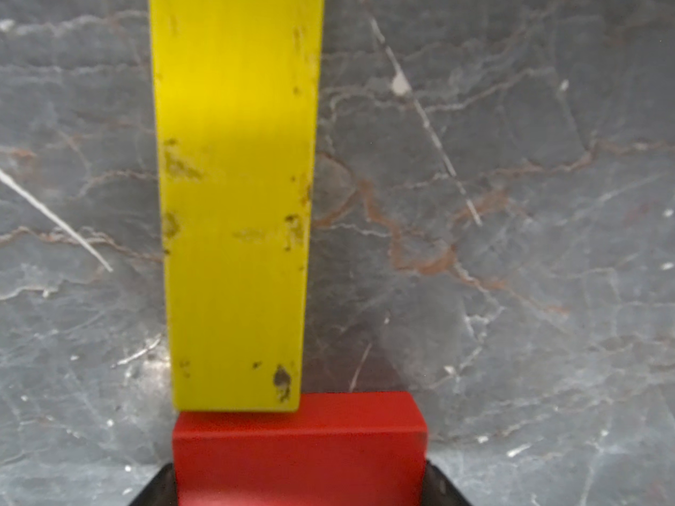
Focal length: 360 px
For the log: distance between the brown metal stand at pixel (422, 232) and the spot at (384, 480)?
This image doesn't seem to have a brown metal stand in it.
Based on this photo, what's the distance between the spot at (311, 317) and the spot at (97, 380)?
~0.056 m
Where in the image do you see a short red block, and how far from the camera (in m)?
(299, 465), 0.079 m
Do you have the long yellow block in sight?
yes
